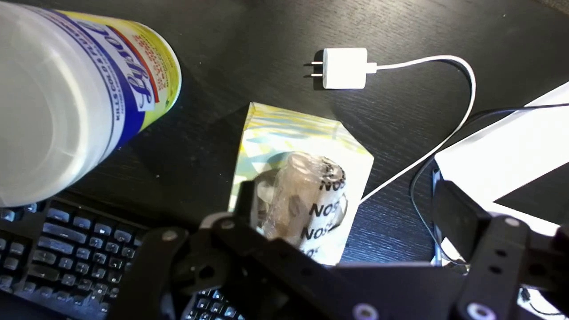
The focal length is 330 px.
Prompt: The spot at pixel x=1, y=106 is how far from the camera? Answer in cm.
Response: 15.3 cm

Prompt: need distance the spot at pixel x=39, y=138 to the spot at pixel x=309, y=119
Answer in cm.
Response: 23.9 cm

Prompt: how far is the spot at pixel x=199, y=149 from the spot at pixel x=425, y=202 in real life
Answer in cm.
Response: 30.0 cm

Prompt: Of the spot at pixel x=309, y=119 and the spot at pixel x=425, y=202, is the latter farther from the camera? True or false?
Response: true

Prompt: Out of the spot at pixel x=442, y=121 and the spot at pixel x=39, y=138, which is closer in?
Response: the spot at pixel x=39, y=138

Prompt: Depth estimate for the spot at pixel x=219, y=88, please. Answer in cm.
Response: 36.8 cm

